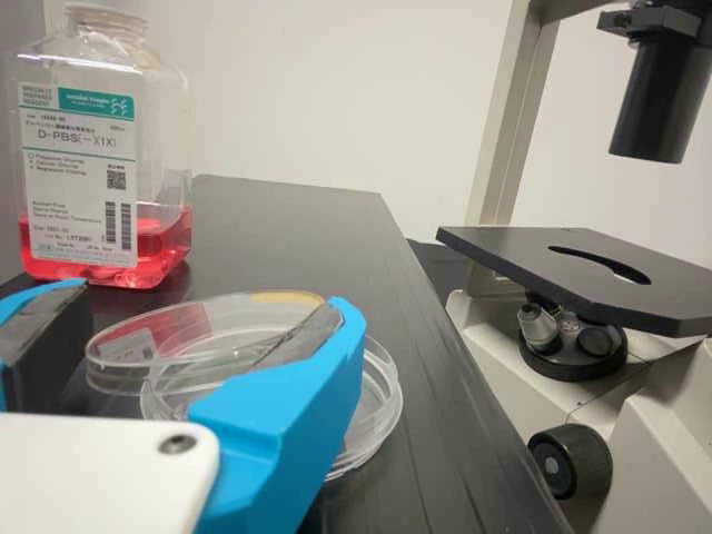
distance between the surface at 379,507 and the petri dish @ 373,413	3.7 cm
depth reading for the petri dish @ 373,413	17.8 cm
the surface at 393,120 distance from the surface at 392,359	87.4 cm
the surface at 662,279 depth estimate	34.0 cm
